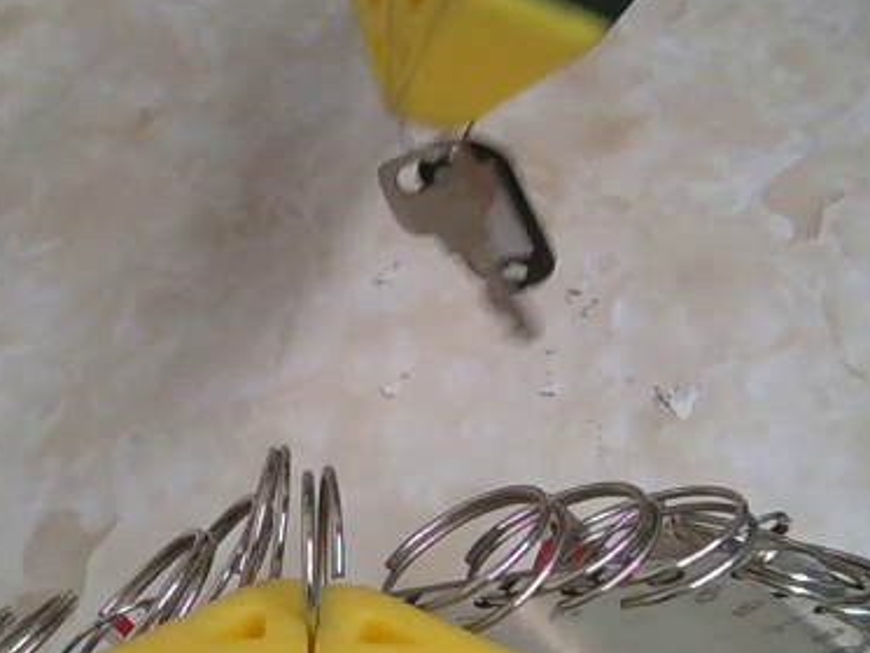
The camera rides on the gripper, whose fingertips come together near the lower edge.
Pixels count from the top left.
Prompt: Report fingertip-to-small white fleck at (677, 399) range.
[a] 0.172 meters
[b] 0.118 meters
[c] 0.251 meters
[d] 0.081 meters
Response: c

